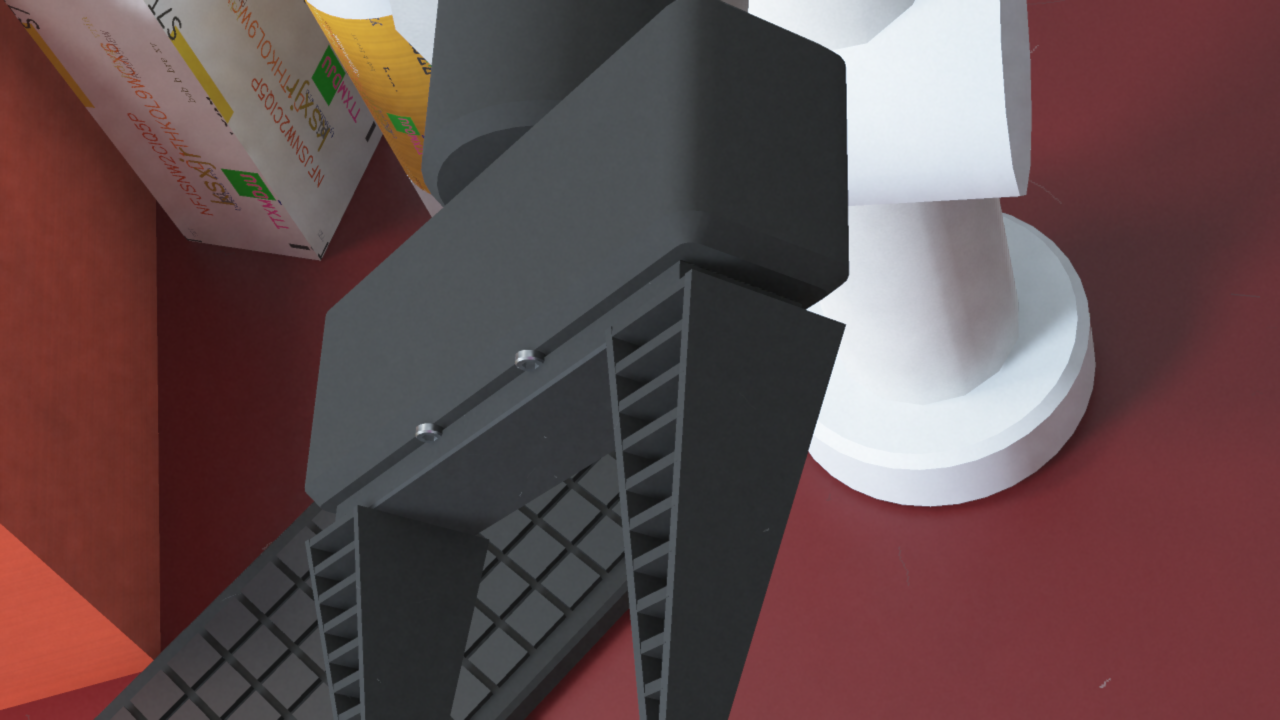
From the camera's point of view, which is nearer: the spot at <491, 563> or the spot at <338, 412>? spot at <338, 412>
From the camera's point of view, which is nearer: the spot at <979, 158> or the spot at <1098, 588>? spot at <979, 158>
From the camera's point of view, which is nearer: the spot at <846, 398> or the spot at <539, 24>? spot at <539, 24>
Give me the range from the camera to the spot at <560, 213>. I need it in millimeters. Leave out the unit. 303
